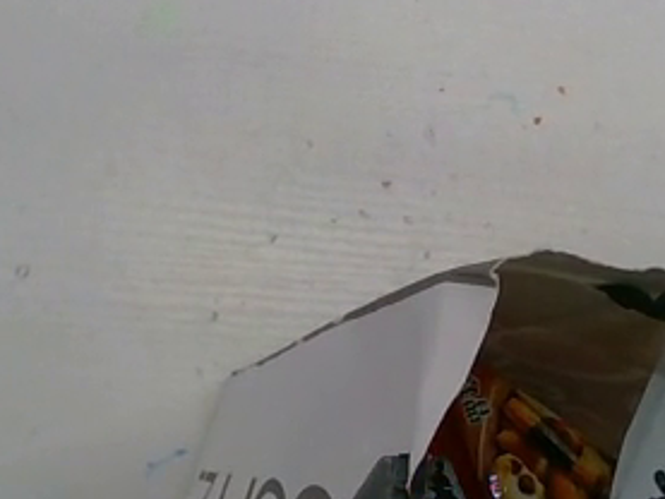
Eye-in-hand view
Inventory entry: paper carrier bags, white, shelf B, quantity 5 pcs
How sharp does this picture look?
It is rather soft and grainy, with fine details blurred.
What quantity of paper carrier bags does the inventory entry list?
5 pcs
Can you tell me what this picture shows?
An open white paper bag with a brown inside lies on a pale, speckled surface, with a colourful printed packet showing in its opening.
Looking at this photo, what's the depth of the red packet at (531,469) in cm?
17.3 cm
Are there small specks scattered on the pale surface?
Yes, several small dark and reddish specks are scattered across it.
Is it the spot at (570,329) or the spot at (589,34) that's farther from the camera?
the spot at (589,34)
